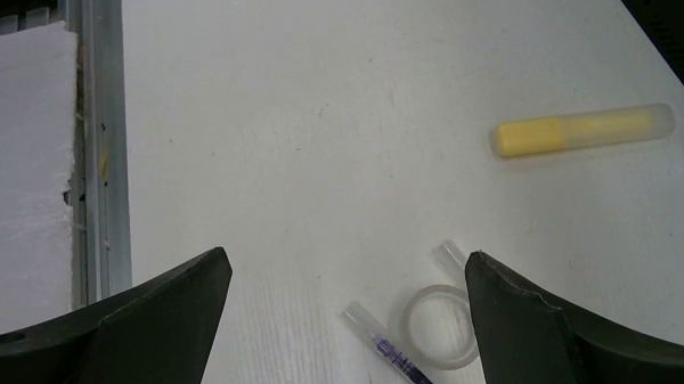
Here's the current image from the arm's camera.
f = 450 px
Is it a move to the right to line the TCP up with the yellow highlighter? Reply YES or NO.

YES

